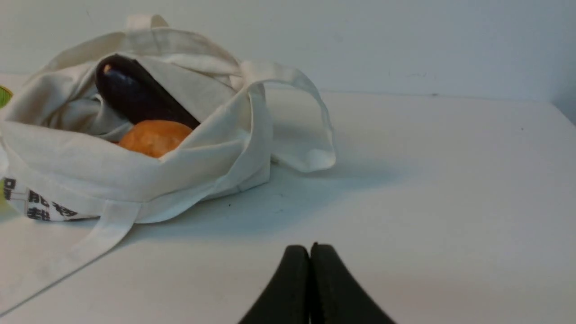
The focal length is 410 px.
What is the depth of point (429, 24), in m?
0.497
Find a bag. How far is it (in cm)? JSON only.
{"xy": [77, 178], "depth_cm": 28.2}
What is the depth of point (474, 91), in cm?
54.0
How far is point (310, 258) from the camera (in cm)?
10.5
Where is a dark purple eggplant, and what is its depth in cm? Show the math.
Location: (132, 93)
Opposite edges: (126, 117), (158, 83)
Apparent size = √((158 − 126)² + (117 − 83)²) = 47 px
True size ≈ 4.0 cm
Distance from the camera = focal length × true size ÷ apparent size = 410 × 4.0 ÷ 47 = 34.9 cm
